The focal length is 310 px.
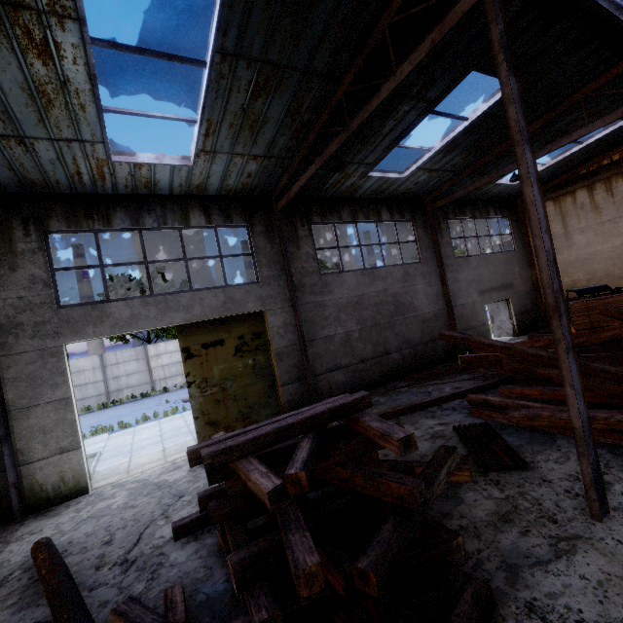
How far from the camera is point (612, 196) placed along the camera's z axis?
15281 millimetres

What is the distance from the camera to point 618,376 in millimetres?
6078

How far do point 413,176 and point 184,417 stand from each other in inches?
572

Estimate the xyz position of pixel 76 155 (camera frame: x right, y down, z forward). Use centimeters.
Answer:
(-547, -363, 724)

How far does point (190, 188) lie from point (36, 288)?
4.88 metres

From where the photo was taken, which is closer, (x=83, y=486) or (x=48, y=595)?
(x=48, y=595)

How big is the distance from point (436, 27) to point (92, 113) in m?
6.55

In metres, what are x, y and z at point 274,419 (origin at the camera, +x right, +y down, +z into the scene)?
(-0.58, 1.70, 4.94)

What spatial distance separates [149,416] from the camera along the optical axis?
1619cm

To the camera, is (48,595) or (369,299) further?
(369,299)

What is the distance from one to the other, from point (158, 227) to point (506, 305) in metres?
17.9

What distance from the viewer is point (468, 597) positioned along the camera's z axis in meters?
3.18

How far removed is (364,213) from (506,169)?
17.8 ft

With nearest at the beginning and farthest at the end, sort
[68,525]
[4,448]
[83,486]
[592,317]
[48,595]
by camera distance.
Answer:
[48,595] < [68,525] < [4,448] < [83,486] < [592,317]

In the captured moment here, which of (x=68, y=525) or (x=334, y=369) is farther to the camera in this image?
(x=334, y=369)

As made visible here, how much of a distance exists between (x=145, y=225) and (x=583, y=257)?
20821mm

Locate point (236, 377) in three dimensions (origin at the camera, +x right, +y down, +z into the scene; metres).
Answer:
(-2.47, 2.15, 10.21)

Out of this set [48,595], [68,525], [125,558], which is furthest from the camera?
[68,525]

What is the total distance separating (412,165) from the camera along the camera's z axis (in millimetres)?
11883

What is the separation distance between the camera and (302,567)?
8.89 feet

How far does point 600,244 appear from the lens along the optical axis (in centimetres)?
1598

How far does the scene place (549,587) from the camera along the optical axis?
3340mm

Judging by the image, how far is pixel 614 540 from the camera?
3.74 m
